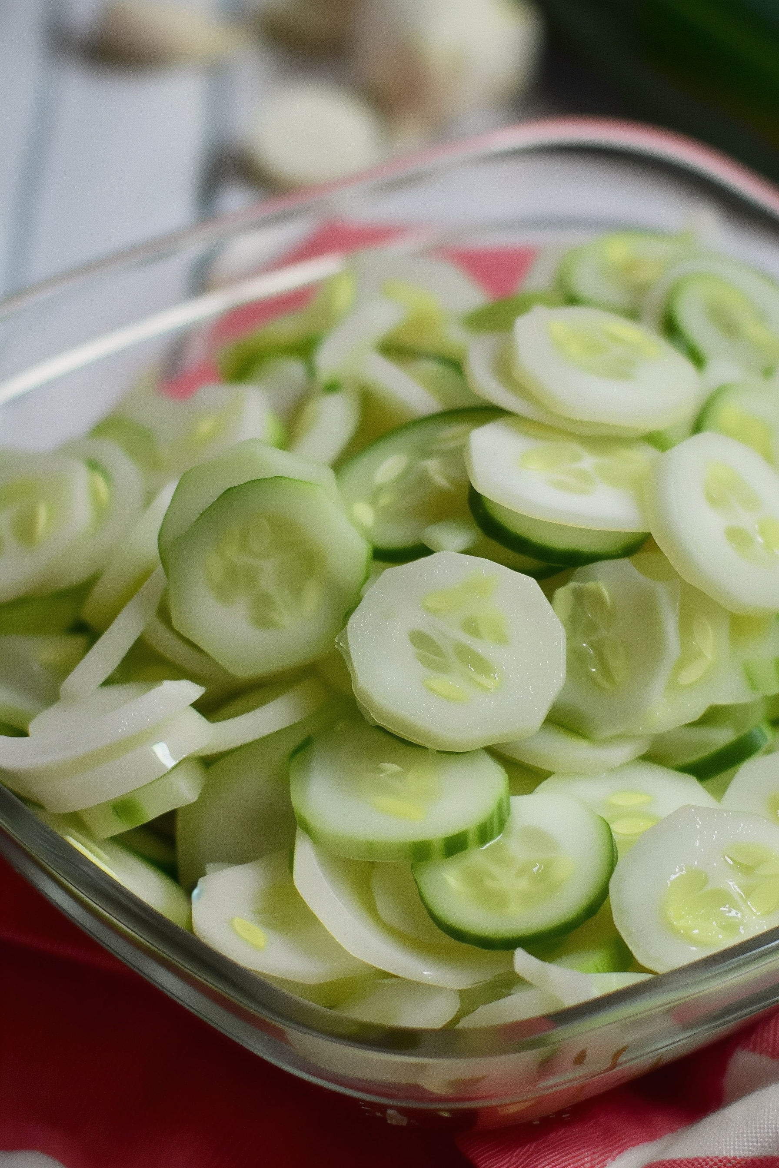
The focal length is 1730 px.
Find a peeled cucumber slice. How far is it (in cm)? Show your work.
Position in the image: (456, 652)
Opposite edges: (341, 635), (563, 671)
Apparent size = √((563 − 341)² + (671 − 635)²) = 225 px
Real size ≈ 4.1 cm
Distance = focal length × real size ÷ apparent size = 1730 × 4.1 ÷ 225 = 31.5 cm
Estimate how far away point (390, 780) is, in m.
0.315
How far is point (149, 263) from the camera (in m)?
0.457
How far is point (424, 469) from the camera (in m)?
0.353
